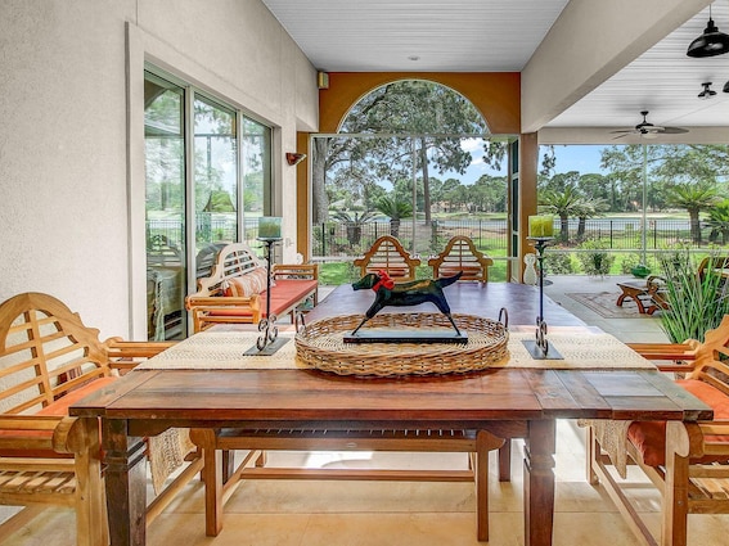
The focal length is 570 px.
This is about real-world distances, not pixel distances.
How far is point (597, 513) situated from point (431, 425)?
115 centimetres

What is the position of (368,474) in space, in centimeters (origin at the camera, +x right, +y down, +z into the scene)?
(1, 75, 211)

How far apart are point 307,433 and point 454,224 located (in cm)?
616

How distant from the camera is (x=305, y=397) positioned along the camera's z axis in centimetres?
140

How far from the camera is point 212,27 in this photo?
3907mm

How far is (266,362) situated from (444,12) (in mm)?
4530

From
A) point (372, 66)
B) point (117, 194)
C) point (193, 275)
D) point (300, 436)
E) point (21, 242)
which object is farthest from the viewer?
point (372, 66)

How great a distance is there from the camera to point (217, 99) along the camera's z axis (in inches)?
171

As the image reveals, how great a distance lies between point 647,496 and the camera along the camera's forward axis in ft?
7.29

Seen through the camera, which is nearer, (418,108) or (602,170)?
(418,108)

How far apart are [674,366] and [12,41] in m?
2.71

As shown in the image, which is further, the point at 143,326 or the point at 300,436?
the point at 143,326

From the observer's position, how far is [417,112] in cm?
732

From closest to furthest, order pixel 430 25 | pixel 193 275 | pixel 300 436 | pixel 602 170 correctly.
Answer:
pixel 300 436 → pixel 193 275 → pixel 430 25 → pixel 602 170

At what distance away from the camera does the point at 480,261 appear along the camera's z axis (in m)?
4.51

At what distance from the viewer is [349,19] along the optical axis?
17.8 ft

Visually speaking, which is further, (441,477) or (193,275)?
(193,275)

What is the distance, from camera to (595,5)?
4.20 meters

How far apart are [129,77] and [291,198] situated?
349cm

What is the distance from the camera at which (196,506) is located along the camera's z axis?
7.16 feet

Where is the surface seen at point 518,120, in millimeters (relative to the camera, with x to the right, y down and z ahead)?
(1969, -1951, 7195)

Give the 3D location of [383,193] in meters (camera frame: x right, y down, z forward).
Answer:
(0.26, -1.06, 7.53)

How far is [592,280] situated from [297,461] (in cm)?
783
